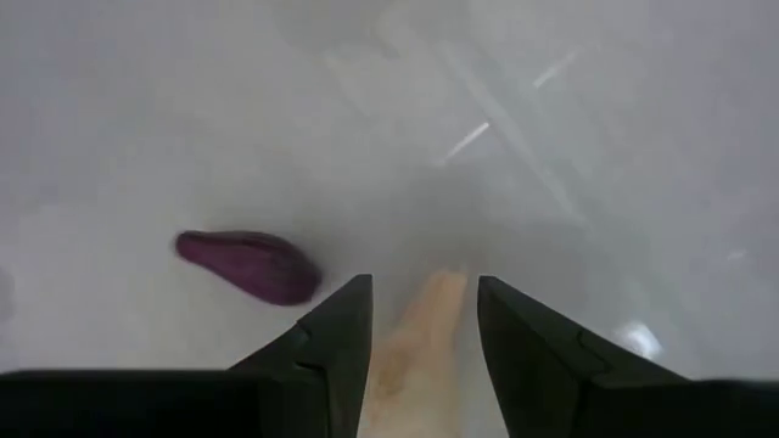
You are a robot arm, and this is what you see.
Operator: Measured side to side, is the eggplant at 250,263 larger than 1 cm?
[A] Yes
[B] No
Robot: [A] Yes
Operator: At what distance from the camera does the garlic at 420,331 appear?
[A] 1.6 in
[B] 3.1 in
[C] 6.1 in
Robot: [C] 6.1 in
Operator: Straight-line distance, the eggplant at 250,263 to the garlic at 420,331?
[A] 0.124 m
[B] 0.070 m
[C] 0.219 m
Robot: [B] 0.070 m
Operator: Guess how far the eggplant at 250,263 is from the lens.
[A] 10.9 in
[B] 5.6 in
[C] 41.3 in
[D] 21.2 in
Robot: [B] 5.6 in
